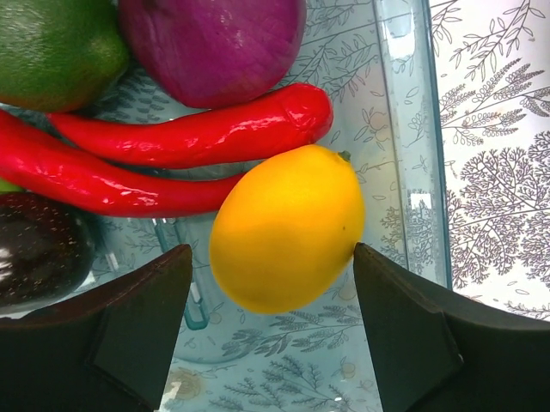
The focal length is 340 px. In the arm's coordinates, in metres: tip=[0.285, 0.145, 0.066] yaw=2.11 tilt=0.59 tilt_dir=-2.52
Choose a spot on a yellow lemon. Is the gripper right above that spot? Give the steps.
Yellow lemon: at (287, 231)
Spot straight below the gripper: (272, 253)
Gap right in the image ~ 0.007 m
Gap up in the image ~ 0.014 m
Image right, in the arm's axes = (cos(yaw), sin(yaw)) = (cos(2.11), sin(2.11)) = (-0.513, 0.858)
Image up, in the arm's axes = (-sin(yaw), cos(yaw)) = (-0.858, -0.513)
Move = gap right * image right + gap up * image up = 0.007 * (-0.513, 0.858) + 0.014 * (-0.858, -0.513) = (-0.016, -0.001) m
Goal = tip + move = (0.285, 0.145) + (-0.016, -0.001) = (0.269, 0.144) m
Length of the move = sqrt((-0.016)**2 + (-0.001)**2) = 0.016 m
Lined up (within 0.02 m)? 0.016 < 0.02, so yes
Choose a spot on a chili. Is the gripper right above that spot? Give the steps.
Chili: at (259, 129)
Spot straight below the gripper: (272, 253)
Gap right in the image ~ -0.007 m
Gap up in the image ~ 0.053 m
Image right, in the arm's axes = (cos(yaw), sin(yaw)) = (cos(2.11), sin(2.11)) = (-0.513, 0.858)
Image up, in the arm's axes = (-sin(yaw), cos(yaw)) = (-0.858, -0.513)
Move = gap right * image right + gap up * image up = -0.007 * (-0.513, 0.858) + 0.053 * (-0.858, -0.513) = (-0.042, -0.033) m
Goal = tip + move = (0.285, 0.145) + (-0.042, -0.033) = (0.243, 0.112) m
Length of the move = sqrt((-0.042)**2 + (-0.033)**2) = 0.053 m
Lined up (within 0.02 m)? 0.053 >= 0.02, so no
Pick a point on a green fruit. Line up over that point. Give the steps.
Green fruit: at (64, 51)
Spot straight below the gripper: (272, 253)
Gap right in the image ~ -0.078 m
Gap up in the image ~ 0.083 m
Image right, in the arm's axes = (cos(yaw), sin(yaw)) = (cos(2.11), sin(2.11)) = (-0.513, 0.858)
Image up, in the arm's axes = (-sin(yaw), cos(yaw)) = (-0.858, -0.513)
Move = gap right * image right + gap up * image up = -0.078 * (-0.513, 0.858) + 0.083 * (-0.858, -0.513) = (-0.031, -0.110) m
Goal = tip + move = (0.285, 0.145) + (-0.031, -0.110) = (0.254, 0.035) m
Length of the move = sqrt((-0.031)**2 + (-0.110)**2) = 0.114 m
Lined up already (within 0.02 m)? 0.114 >= 0.02, so no
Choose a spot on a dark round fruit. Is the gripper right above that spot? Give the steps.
Dark round fruit: at (46, 245)
Spot straight below the gripper: (272, 253)
Gap right in the image ~ -0.108 m
Gap up in the image ~ 0.001 m
Image right, in the arm's axes = (cos(yaw), sin(yaw)) = (cos(2.11), sin(2.11)) = (-0.513, 0.858)
Image up, in the arm's axes = (-sin(yaw), cos(yaw)) = (-0.858, -0.513)
Move = gap right * image right + gap up * image up = -0.108 * (-0.513, 0.858) + 0.001 * (-0.858, -0.513) = (0.055, -0.093) m
Goal = tip + move = (0.285, 0.145) + (0.055, -0.093) = (0.340, 0.052) m
Length of the move = sqrt(0.055**2 + (-0.093)**2) = 0.108 m
Lined up (within 0.02 m)? 0.108 >= 0.02, so no
